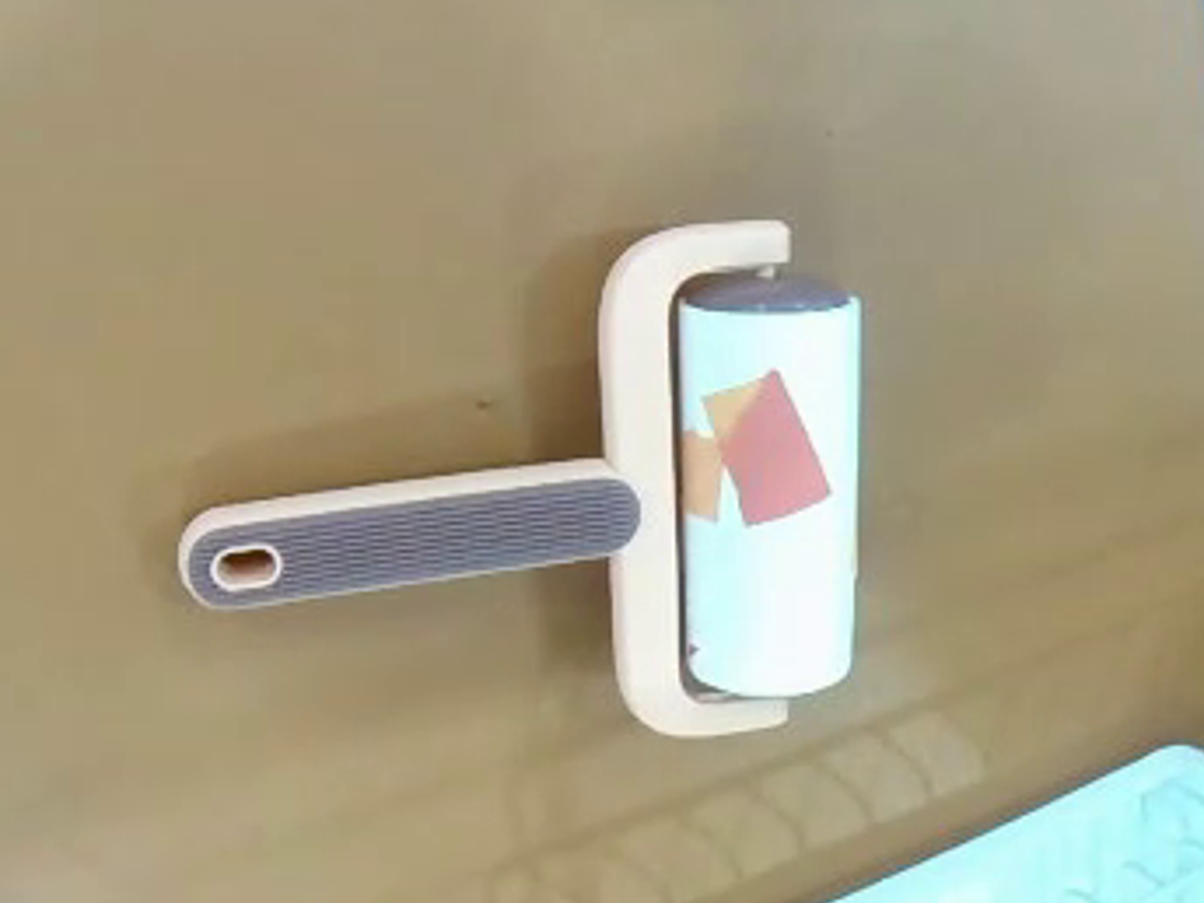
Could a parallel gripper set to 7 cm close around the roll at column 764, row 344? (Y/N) Y
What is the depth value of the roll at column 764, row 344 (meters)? around 0.290 m
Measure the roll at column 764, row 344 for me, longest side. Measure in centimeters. around 10.5 cm
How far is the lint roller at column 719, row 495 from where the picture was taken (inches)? around 12.2 in
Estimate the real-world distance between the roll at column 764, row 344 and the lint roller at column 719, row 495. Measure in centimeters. around 4.0 cm
